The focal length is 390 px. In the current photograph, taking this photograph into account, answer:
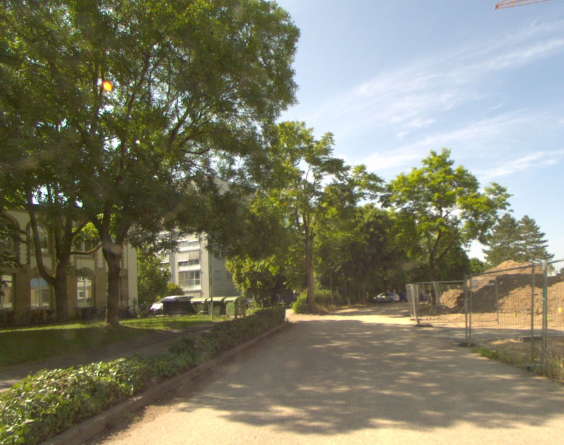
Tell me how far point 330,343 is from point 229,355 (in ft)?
12.7

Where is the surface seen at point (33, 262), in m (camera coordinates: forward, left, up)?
(25.95, 15.73, -2.69)

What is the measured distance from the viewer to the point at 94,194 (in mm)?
8219

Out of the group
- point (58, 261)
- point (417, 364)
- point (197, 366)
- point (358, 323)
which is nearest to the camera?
point (197, 366)

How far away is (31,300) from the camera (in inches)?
1018

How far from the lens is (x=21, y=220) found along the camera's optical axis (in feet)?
84.7

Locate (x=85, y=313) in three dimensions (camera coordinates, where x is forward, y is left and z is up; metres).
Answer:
(25.72, 12.68, -6.03)

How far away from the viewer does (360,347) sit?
10981 mm

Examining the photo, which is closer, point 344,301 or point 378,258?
point 378,258

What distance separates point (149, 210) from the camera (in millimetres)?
9179

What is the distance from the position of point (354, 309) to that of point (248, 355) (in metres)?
22.6

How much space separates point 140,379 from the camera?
5326 millimetres

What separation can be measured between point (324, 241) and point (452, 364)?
2216cm

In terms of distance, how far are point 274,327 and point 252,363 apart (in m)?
7.48

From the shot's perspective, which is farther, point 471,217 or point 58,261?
point 471,217

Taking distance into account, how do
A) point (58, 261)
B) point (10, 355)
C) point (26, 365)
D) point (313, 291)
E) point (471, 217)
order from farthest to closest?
1. point (313, 291)
2. point (471, 217)
3. point (58, 261)
4. point (10, 355)
5. point (26, 365)

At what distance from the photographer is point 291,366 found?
332 inches

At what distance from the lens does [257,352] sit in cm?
1059

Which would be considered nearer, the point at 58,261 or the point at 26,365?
the point at 26,365

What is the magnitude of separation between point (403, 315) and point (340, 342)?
1298 cm

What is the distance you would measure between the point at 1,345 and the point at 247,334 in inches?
313

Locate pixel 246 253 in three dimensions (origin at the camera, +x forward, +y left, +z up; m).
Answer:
(12.05, 1.00, -0.98)

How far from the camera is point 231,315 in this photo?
25.3 meters
